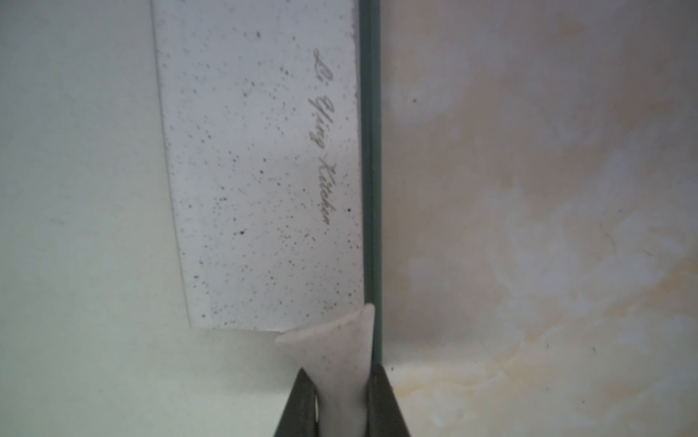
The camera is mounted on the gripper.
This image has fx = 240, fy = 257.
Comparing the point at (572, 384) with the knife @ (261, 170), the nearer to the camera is the knife @ (261, 170).
